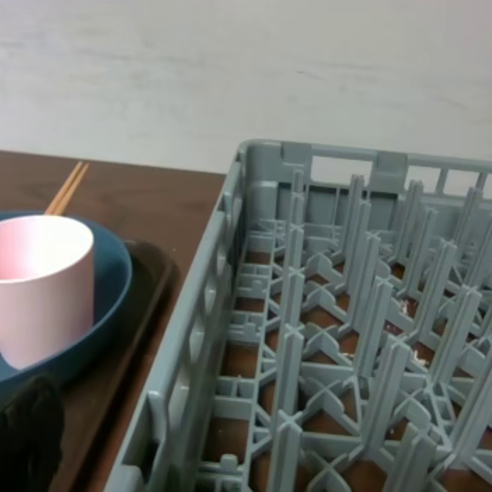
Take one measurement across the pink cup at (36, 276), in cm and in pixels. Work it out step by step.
True span ≈ 9.0 cm
Opposite edges: (7, 220), (71, 343)
Span in the image = √((71 - 7)² + (343 - 220)²) = 139 px
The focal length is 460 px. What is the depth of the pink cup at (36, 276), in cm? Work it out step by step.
Distance = focal length · true span / span in the image = 460 · 9.0 / 139 = 29.8 cm
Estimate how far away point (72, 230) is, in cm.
29.7
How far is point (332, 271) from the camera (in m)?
0.41
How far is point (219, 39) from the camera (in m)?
0.52
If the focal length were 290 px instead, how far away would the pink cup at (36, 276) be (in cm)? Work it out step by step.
Distance = focal length · true span / span in the image = 290 · 9.0 / 139 = 18.8 cm
